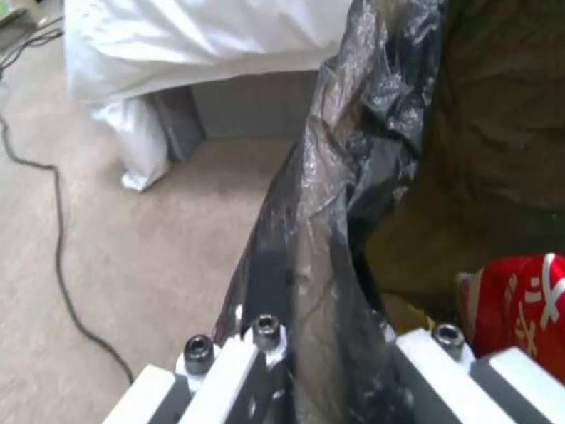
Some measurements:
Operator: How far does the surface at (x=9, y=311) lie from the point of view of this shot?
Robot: 28.3 inches
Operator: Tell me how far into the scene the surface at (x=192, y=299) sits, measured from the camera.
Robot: 26.9 inches
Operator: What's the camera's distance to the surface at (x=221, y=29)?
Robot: 25.1 inches
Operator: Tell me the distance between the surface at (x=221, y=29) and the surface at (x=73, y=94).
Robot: 16.2 inches
